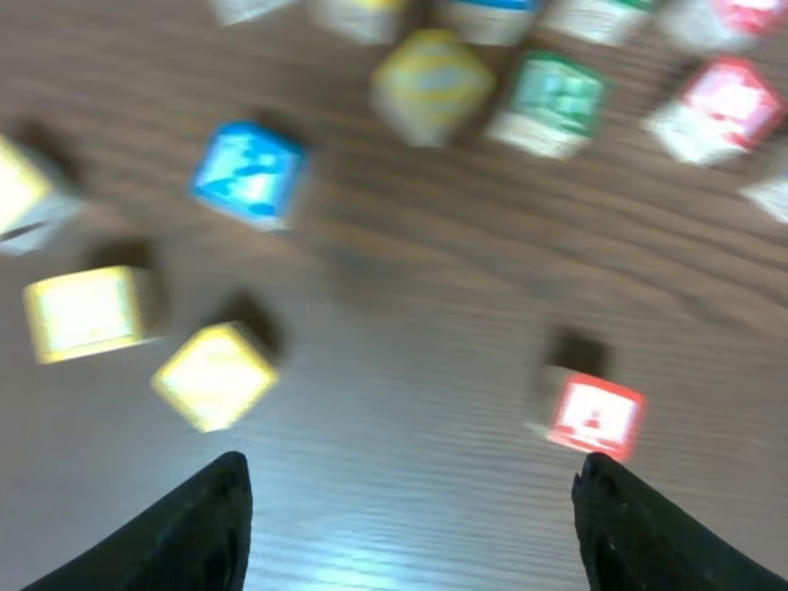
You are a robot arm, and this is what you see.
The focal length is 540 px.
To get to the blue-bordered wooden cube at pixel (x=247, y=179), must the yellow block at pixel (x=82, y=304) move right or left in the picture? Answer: Right.
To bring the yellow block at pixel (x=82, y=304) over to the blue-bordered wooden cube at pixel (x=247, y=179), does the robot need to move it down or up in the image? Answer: Up.
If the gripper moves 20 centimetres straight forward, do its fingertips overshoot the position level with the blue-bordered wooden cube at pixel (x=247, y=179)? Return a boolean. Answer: True
